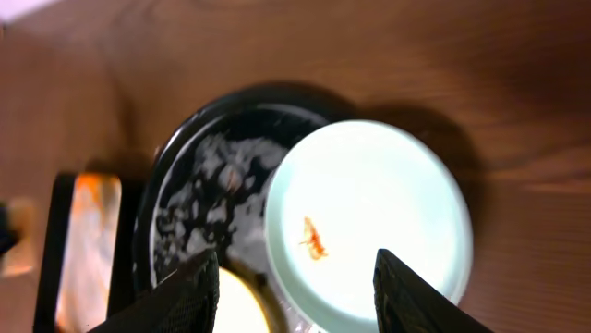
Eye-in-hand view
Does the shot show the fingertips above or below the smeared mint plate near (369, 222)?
below

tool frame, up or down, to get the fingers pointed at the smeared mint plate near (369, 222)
down

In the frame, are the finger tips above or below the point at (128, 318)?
above

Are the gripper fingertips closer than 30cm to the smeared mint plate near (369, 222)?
yes

